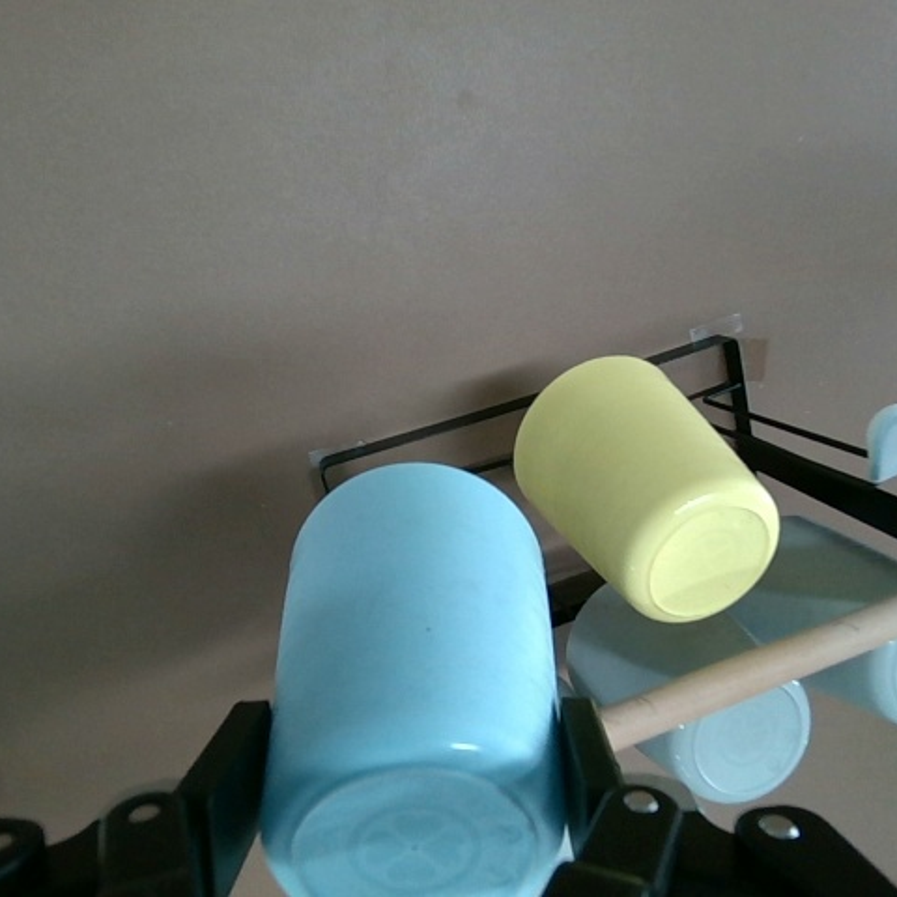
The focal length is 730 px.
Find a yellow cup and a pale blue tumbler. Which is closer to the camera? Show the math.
Yellow cup: at (619, 462), depth ~ 24.8 cm
Pale blue tumbler: at (412, 774), depth ~ 11.7 cm
Depths: 11.7 < 24.8
Answer: pale blue tumbler
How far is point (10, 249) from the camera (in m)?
0.302
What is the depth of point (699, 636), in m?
0.271
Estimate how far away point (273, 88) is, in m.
0.310
